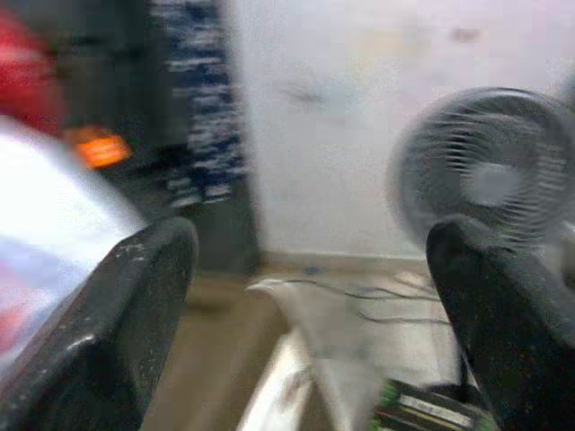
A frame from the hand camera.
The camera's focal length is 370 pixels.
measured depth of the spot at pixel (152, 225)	8 centimeters
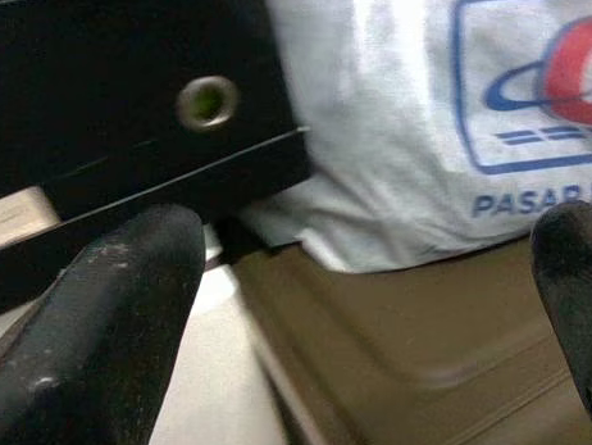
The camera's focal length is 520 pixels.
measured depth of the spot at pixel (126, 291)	7 centimeters
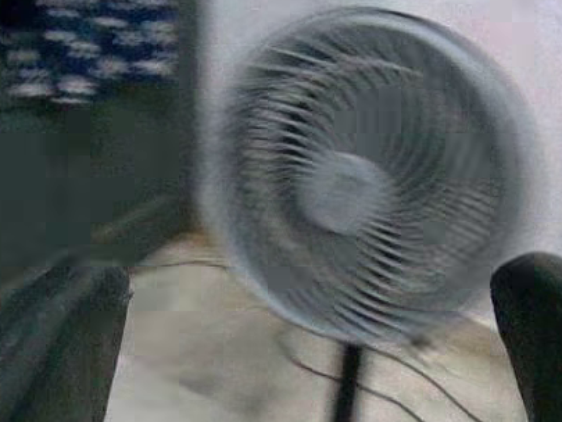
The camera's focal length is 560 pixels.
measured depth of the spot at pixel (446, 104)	41 centimeters
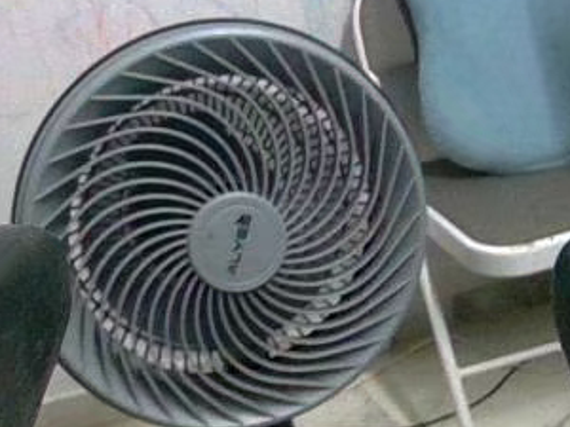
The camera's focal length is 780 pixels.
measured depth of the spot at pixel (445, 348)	107 centimeters
